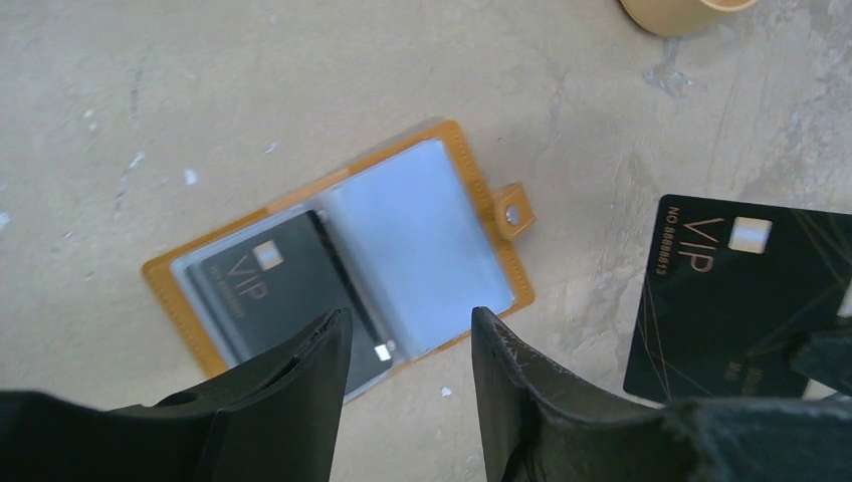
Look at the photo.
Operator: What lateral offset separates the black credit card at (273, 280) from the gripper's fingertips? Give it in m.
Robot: left: 0.062
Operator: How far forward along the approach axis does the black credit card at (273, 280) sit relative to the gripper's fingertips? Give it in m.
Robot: 0.035
